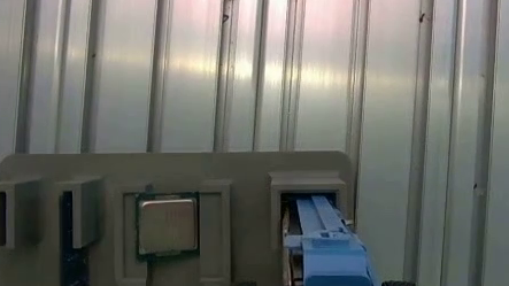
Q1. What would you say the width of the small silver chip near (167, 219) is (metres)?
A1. Somewhere near 0.032 metres.

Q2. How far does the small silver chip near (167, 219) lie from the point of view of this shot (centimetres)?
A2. The depth is 25.6 centimetres.

